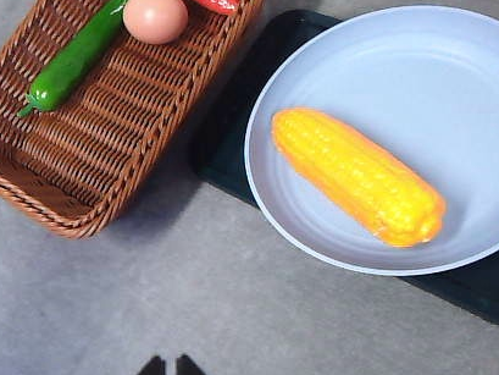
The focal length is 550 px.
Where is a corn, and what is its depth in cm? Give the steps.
Location: (360, 176)
Edges: (281, 111), (434, 236)
Size in pixels = √((434 - 281)² + (236 - 111)²) = 198 px
Actual size ≈ 13.2 cm
Depth = focal length · actual size / size in pixels = 550 · 13.2 / 198 = 36.7 cm
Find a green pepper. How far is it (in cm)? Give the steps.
Location: (73, 62)
Edges: (81, 30), (104, 51)
Size in pixels = √((104 - 81)² + (51 - 30)²) = 31 px
Actual size ≈ 2.7 cm
Depth = focal length · actual size / size in pixels = 550 · 2.7 / 31 = 47.9 cm
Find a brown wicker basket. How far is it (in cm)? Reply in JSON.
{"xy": [70, 164], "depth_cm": 47.7}
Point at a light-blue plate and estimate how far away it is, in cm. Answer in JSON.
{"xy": [444, 84], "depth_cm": 38.3}
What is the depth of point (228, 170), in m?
0.429
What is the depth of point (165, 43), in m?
0.474
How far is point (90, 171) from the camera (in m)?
0.468
